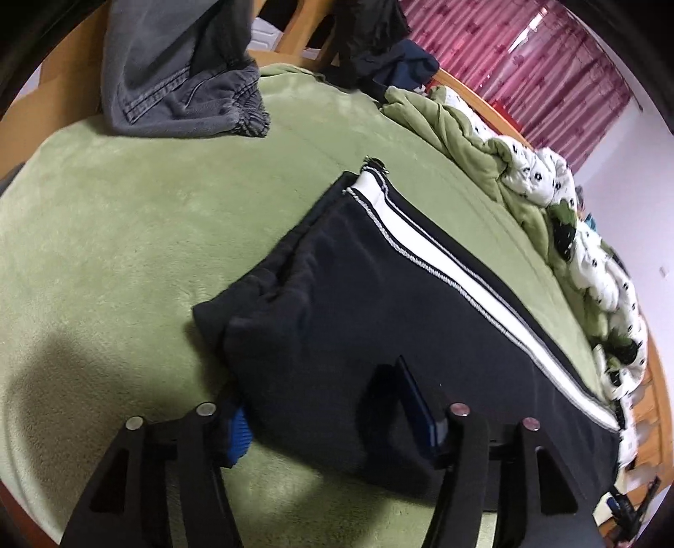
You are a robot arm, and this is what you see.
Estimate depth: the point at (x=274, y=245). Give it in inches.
Around 5.9 inches.

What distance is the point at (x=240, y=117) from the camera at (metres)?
The camera is 0.193 metres from the point at (x=240, y=117).

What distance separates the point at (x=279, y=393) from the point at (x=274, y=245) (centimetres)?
It comes to 8.8 centimetres.

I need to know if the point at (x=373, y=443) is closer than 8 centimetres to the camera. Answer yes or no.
No.

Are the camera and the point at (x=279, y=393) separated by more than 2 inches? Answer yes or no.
Yes.

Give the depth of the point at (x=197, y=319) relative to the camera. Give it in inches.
Maybe 3.9 inches.

